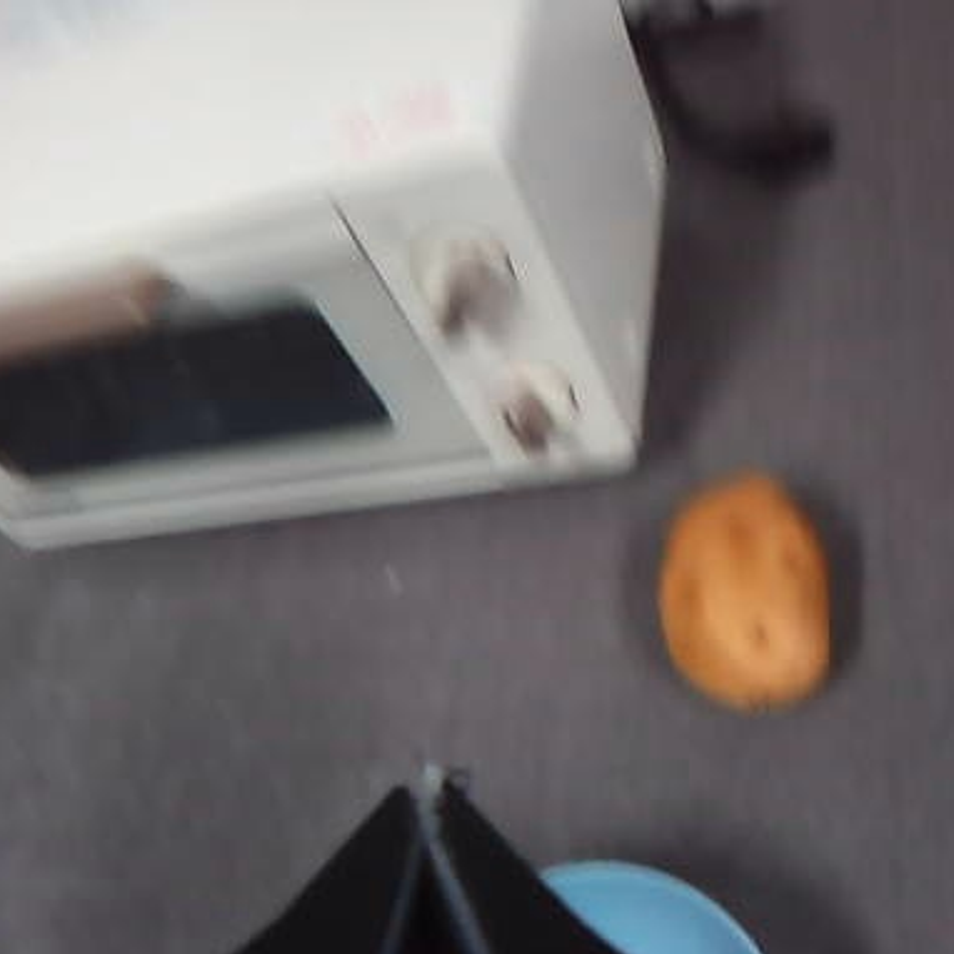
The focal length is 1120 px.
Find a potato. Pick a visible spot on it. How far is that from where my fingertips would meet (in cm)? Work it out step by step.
Where the fingertips would meet: pixel (428, 813), depth ≈ 13.4 cm
Potato: pixel (745, 588), depth ≈ 40.8 cm
Ahead = object depth - fingertip depth = 40.8 - 13.4 = 27.4 cm
Right of the fingertips ≈ 11.4 cm
Down from the fingertips ≈ -2.9 cm
Distance = sqrt(ahead^2 + right^2 + down^2) = sqrt(27.4^2 + 11.4^2 + (-2.9)^2) = 29.8 cm
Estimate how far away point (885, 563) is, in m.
0.451
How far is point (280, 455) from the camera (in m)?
0.540
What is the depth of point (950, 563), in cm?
44.0
